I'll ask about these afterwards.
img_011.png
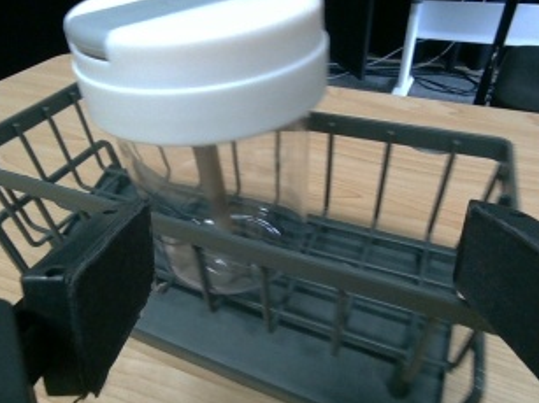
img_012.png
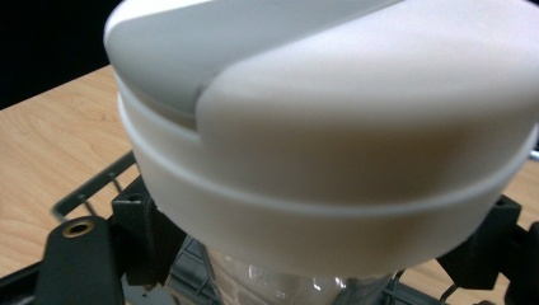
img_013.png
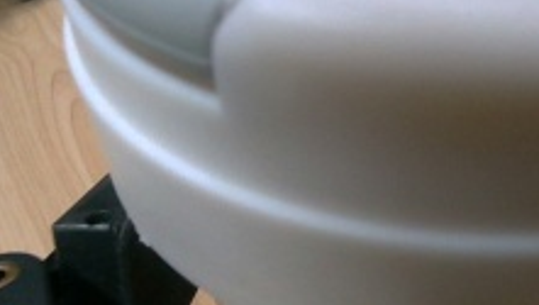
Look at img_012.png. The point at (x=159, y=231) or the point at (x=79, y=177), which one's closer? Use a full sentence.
Looking at the point at (x=79, y=177) and the point at (x=159, y=231), what sits nearer the lens is the point at (x=159, y=231).
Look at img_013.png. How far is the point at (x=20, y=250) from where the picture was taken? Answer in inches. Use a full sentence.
The point at (x=20, y=250) lies at roughly 7.5 inches from the camera.
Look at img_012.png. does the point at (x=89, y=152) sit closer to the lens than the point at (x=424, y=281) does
no
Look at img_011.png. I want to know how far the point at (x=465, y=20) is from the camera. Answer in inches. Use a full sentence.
The camera is separated from the point at (x=465, y=20) by 64.8 inches.
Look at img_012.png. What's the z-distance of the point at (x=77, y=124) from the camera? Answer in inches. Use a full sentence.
Along the camera's viewing axis, the point at (x=77, y=124) is 14.7 inches out.
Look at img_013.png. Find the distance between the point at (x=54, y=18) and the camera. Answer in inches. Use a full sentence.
The point at (x=54, y=18) has a depth from the camera of 11.9 inches.
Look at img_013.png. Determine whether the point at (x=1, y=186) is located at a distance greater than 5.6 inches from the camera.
yes
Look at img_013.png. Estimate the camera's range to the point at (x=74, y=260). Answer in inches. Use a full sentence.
The point at (x=74, y=260) lies at roughly 3.0 inches from the camera.
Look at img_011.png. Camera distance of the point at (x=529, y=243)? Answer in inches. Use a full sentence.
The point at (x=529, y=243) is at a depth of 2.8 inches.
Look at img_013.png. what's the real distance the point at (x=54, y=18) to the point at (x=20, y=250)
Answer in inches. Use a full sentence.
Measured point to point, the point at (x=54, y=18) and the point at (x=20, y=250) are 6.2 inches apart.
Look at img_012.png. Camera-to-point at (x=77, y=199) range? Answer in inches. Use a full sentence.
The point at (x=77, y=199) lies at roughly 6.1 inches from the camera.
